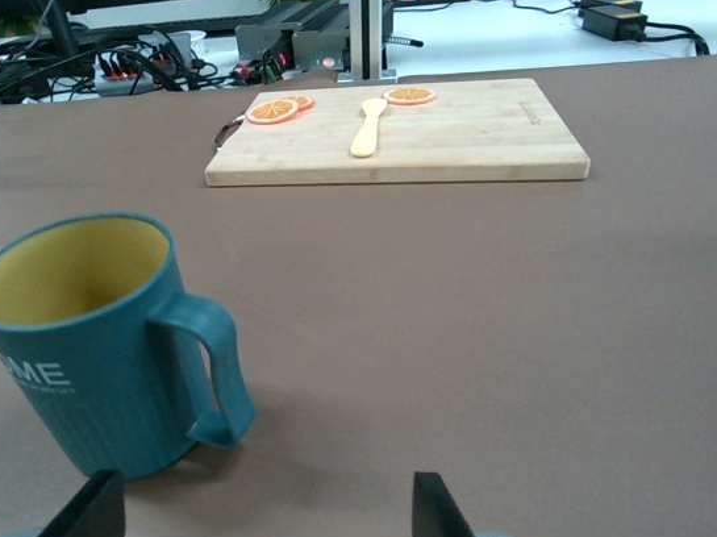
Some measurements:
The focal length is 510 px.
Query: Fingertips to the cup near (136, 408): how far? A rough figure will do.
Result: approx. 7 centimetres
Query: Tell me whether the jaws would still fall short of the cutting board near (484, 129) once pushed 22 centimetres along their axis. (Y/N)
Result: Y
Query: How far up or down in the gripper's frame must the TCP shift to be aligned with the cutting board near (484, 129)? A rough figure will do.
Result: up 20 centimetres
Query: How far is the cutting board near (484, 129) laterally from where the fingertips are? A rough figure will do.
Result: right 19 centimetres
